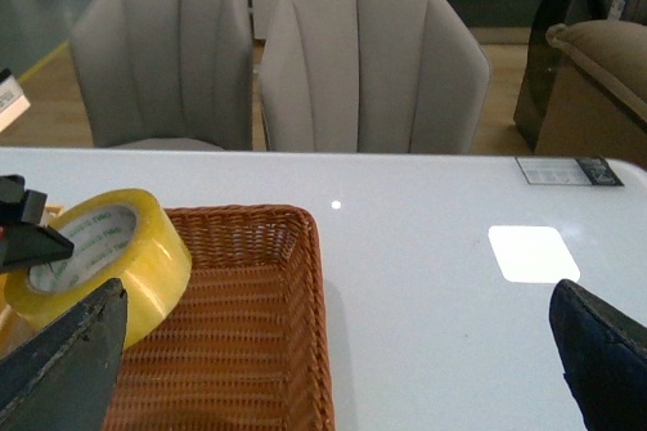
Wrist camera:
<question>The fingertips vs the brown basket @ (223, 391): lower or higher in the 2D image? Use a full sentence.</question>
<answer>In the 2D image, the fingertips appear higher than the brown basket @ (223, 391).</answer>
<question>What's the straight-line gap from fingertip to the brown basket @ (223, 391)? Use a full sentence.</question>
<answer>Measured from the fingertips, the brown basket @ (223, 391) is 38.6 cm away.</answer>
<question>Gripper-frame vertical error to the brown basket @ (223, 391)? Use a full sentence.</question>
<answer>The gripper's vertical error to the brown basket @ (223, 391), expressed in its own frame, is 31.2 cm down.</answer>
